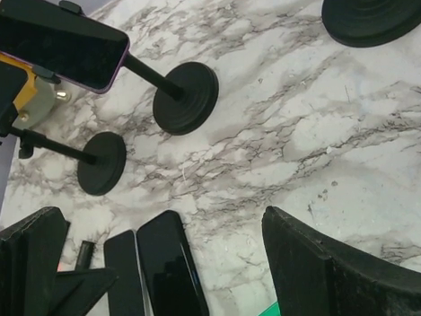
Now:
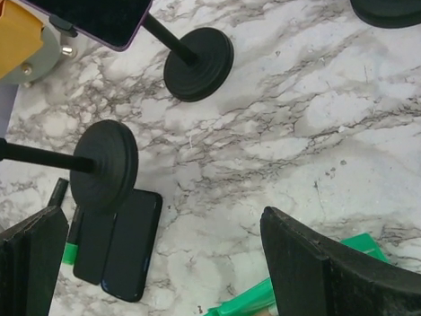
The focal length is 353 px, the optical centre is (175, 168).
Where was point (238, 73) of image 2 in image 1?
[224, 103]
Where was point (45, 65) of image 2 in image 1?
[41, 110]
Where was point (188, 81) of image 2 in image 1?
[176, 115]
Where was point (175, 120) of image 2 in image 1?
[167, 154]
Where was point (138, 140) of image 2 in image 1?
[133, 176]
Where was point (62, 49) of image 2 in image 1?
[56, 94]
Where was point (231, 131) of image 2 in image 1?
[221, 161]
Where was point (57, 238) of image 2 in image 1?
on the gripper
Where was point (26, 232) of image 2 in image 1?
on the gripper
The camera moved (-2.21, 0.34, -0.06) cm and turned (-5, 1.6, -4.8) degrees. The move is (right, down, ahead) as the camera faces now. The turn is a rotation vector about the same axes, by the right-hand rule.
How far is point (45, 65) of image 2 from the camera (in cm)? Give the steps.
Same point in image 1: (41, 110)
Lens distortion: small
Without the rotation = (41, 110) rotated by (5, -1.6, 4.8) degrees = (34, 65)
Shift in x = 34 - 45 = -11 px
Pixels from centre = 34 - 175 = -141 px
Depth = (focal length * move right - pixels from centre * move ahead) / shift = (353 * (-2.21) - (-141) * (-0.06)) / (-11) = (-780.13 - 8.46) / (-11) = -788.59 / (-11) = 71.7 cm
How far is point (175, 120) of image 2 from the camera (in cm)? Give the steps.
Same point in image 1: (167, 154)
Lens distortion: small
Without the rotation = (167, 154) rotated by (5, -1.6, 4.8) degrees = (160, 122)
Shift in x = 160 - 175 = -15 px
Pixels from centre = 160 - 175 = -15 px
Depth = (focal length * move right - pixels from centre * move ahead) / shift = (353 * (-2.21) - (-15) * (-0.06)) / (-15) = (-780.13 - 0.9) / (-15) = -781.03 / (-15) = 52.1 cm
